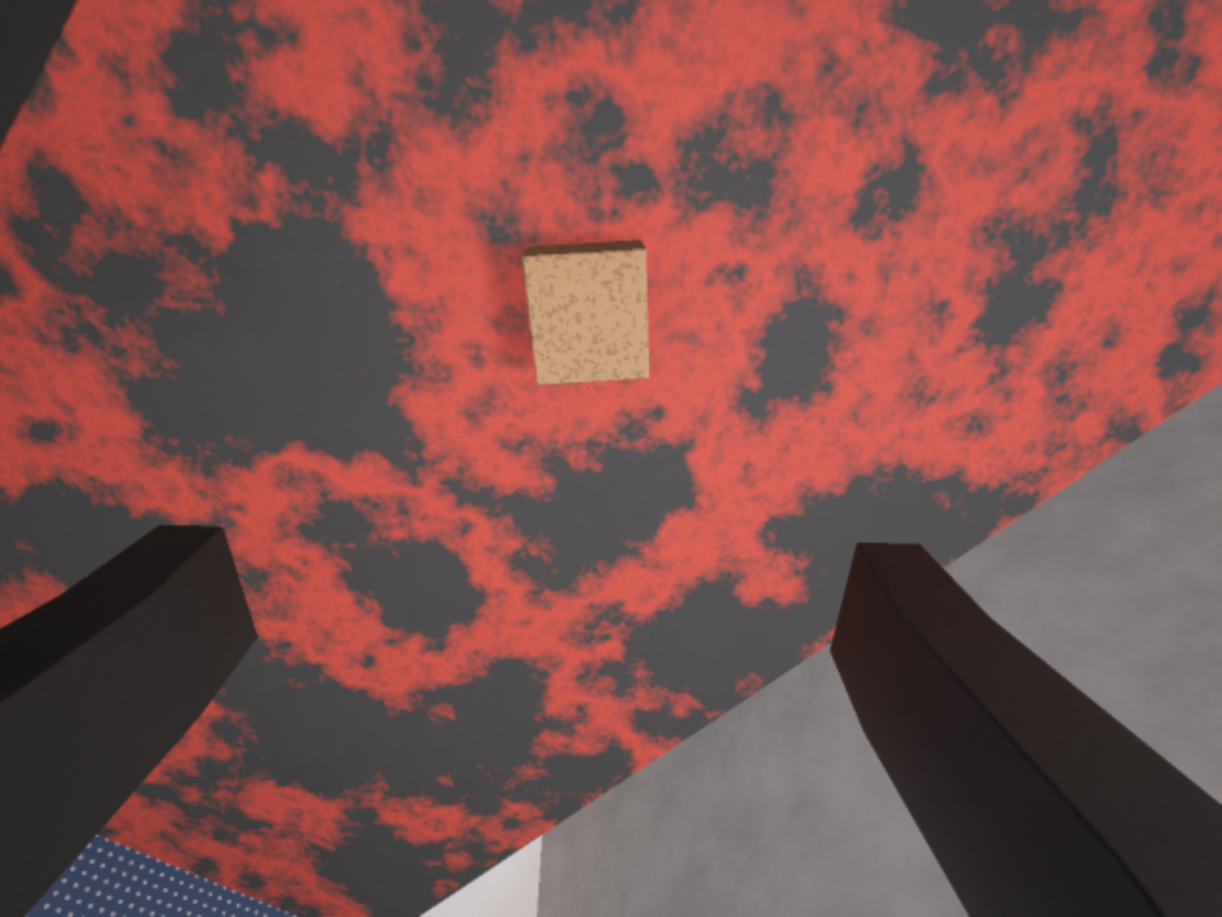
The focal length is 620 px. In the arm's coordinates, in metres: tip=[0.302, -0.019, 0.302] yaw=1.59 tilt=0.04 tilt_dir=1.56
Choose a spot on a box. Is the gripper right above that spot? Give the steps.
Box: pixel (589, 310)
Going straight down, the gripper lands at: (571, 292)
Offset right in the image ≈ 0.008 m
Offset up in the image ≈ -0.009 m
Image right, in the arm's axes = (cos(yaw), sin(yaw)) = (cos(1.59), sin(1.59)) = (-0.019, 1.000)
Image up, in the arm's axes = (-sin(yaw), cos(yaw)) = (-1.000, -0.019)
Move = offset right · image right + offset up · image up = 0.008 · (-0.019, 1.000) + (-0.009) · (-1.000, -0.019) = (0.009, 0.008) m
New position = tip + move = (0.302, -0.019) + (0.009, 0.008) = (0.311, -0.011) m
Length of the move = √(0.009² + 0.008²) = 0.012 m
Lined up (within 0.02 m)? 0.012 < 0.02, so yes
